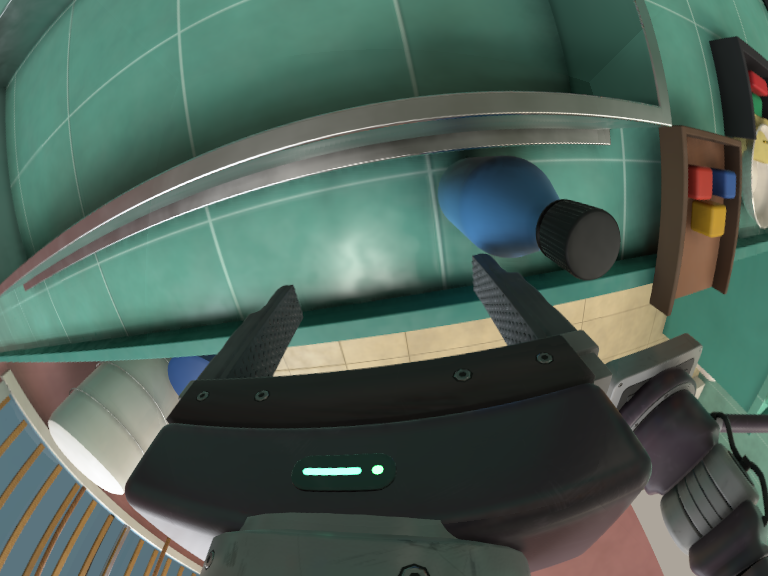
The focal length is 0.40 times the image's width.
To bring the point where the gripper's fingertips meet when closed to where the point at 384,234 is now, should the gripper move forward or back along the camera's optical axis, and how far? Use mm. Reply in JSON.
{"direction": "forward", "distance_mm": 89}

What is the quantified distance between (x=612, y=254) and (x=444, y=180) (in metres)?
0.161

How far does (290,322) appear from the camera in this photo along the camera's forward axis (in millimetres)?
172

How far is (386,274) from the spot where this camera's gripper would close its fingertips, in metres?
0.105

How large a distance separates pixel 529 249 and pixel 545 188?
33 mm

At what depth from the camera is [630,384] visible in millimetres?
215

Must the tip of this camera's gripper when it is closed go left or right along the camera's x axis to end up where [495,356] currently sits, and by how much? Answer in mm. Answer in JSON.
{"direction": "right", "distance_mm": 28}

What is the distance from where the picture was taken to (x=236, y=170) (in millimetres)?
168

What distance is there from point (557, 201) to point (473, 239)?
2.82 inches

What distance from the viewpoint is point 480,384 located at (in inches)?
2.45

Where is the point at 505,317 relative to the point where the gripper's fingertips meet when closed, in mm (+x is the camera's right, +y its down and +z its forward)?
(52, 13, -62)

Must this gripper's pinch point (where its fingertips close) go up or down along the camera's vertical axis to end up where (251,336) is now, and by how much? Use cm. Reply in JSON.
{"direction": "down", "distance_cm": 2.2}

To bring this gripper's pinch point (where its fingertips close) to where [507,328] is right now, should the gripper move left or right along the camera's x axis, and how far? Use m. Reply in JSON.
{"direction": "right", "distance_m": 0.054}

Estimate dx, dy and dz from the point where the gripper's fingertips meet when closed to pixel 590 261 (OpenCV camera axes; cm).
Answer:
(7.7, -0.9, -9.1)

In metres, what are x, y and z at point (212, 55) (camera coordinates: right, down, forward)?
(-0.167, -0.227, 0.201)

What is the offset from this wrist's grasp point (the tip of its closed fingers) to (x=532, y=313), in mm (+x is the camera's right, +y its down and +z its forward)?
(55, 10, -83)

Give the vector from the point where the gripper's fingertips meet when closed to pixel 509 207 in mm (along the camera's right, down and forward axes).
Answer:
(62, -39, -48)

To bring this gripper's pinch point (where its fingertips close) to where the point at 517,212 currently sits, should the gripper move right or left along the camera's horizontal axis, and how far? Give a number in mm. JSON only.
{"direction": "right", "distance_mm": 64}

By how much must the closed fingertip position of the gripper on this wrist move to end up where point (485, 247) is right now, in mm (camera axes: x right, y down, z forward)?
(61, -24, -11)

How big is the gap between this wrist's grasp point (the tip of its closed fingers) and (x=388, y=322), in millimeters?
90
